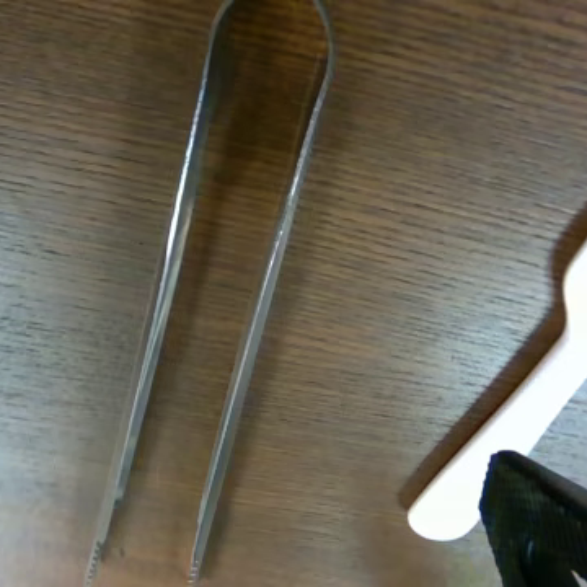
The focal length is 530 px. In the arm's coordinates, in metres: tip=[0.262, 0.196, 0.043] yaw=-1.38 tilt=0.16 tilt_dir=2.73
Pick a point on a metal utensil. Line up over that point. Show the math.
Metal utensil: at (163, 291)
Going straight down, the gripper lands at: (253, 309)
Error right in the picture ~ -0.024 m
Error up in the picture ~ 0.004 m
Picture right, in the arm's axes = (cos(yaw), sin(yaw)) = (cos(-1.38), sin(-1.38)) = (0.190, -0.982)
Picture up, in the arm's axes = (-sin(yaw), cos(yaw)) = (0.982, 0.190)
Move = error right * picture right + error up * picture up = -0.024 * (0.190, -0.982) + 0.004 * (0.982, 0.190) = (-0.001, 0.024) m
Target = tip + move = (0.262, 0.196) + (-0.001, 0.024) = (0.261, 0.220) m
Length of the move = sqrt((-0.001)**2 + 0.024**2) = 0.024 m
Lined up before the move (within 0.02 m)? 0.024 >= 0.02, so no
